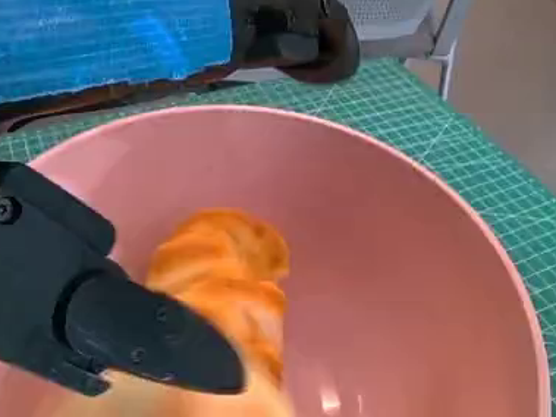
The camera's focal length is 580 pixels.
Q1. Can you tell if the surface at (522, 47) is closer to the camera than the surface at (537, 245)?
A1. No

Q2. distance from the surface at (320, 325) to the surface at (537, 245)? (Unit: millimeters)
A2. 156

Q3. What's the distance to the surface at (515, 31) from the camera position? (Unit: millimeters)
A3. 2044

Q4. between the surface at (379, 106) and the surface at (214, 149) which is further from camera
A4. surface at (379, 106)

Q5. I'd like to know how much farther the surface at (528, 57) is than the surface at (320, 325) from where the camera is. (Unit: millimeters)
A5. 1648

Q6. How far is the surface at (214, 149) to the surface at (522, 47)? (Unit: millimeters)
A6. 1975

